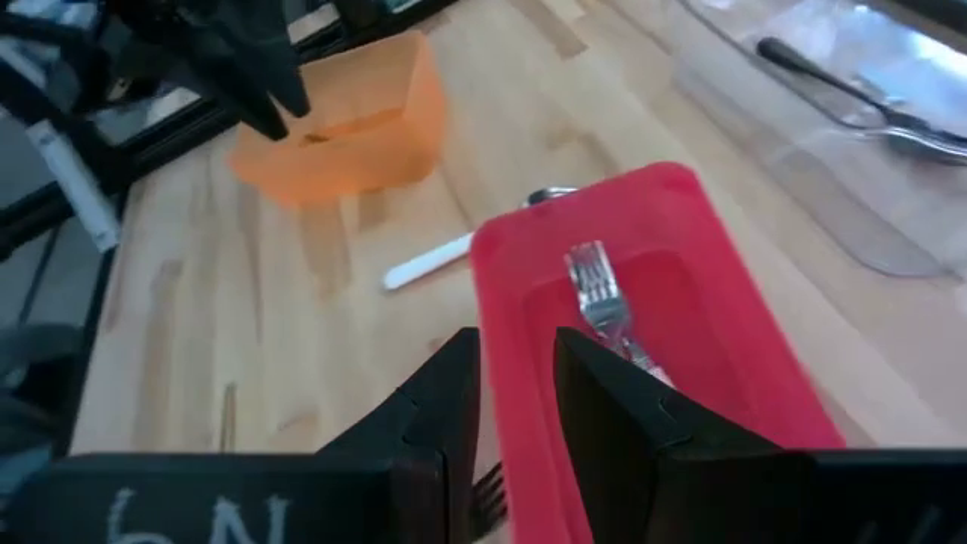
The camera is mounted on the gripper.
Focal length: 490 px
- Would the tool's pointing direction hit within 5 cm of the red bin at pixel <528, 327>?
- No.
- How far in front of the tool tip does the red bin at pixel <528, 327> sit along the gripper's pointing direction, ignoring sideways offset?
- 182 mm.
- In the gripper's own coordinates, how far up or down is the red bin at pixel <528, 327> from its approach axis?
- 88 mm down.
